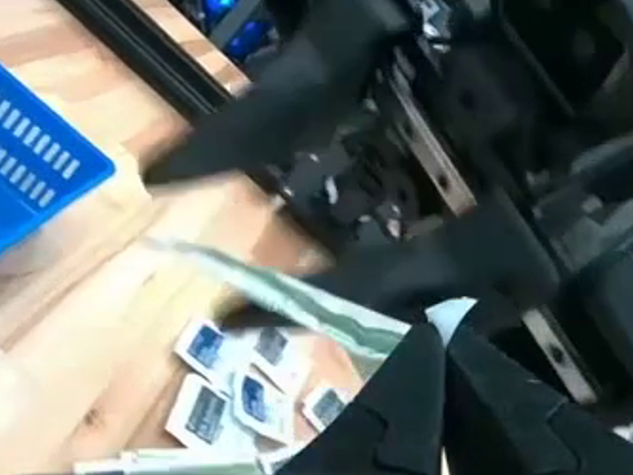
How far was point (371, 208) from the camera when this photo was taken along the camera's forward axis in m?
0.616

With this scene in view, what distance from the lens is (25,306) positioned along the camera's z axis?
1.146 ft

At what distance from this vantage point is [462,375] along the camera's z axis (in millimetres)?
82

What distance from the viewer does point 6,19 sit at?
0.509m

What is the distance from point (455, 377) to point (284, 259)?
474 mm

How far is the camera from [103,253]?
41.3 centimetres

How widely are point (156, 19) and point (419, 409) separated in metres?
0.689

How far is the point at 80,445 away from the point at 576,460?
306mm

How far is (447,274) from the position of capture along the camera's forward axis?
167 mm

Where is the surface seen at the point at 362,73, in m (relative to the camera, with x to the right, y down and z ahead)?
(0.014, -0.050, 0.187)

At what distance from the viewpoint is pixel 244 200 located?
572 millimetres

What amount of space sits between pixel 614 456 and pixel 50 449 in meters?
0.302

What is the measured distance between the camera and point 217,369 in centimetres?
40.9

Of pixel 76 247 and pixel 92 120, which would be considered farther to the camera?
pixel 92 120

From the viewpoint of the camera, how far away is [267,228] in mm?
570

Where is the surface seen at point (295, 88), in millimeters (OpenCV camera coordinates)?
(-6, -44, 183)

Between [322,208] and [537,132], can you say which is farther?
[322,208]

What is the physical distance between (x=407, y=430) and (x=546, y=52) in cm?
12.8

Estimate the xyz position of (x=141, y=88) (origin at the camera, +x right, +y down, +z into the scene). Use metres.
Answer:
(-0.157, -0.135, 0.582)

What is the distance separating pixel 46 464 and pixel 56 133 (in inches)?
7.34

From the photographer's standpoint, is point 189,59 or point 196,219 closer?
point 196,219

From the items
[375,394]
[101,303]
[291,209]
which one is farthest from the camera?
[291,209]

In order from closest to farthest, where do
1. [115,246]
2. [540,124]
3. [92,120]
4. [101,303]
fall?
[540,124]
[101,303]
[115,246]
[92,120]
